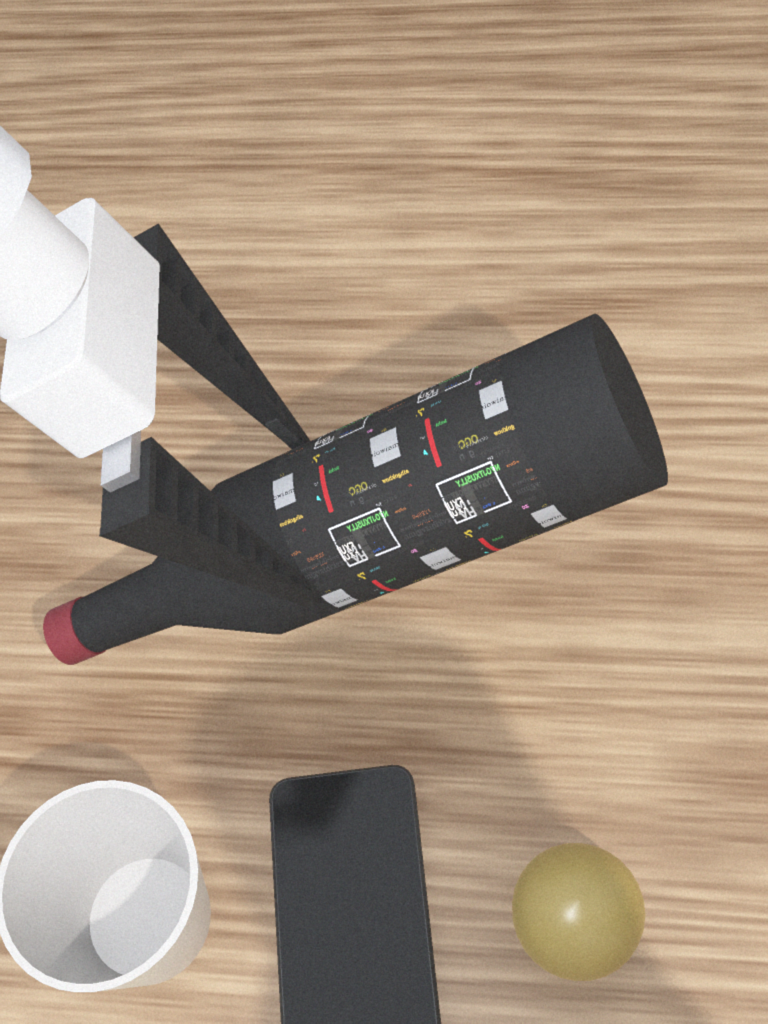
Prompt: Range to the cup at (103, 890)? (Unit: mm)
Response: Approximately 581 mm.

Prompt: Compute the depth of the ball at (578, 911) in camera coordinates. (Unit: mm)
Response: Approximately 506 mm.

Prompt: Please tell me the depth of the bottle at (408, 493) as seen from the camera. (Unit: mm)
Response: Approximately 502 mm.

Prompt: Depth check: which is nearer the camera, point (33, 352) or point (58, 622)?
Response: Point (33, 352).

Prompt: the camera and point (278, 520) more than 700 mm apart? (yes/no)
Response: No.

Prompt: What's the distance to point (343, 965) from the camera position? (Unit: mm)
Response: Approximately 551 mm.

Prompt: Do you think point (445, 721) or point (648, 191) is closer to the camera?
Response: Point (445, 721).

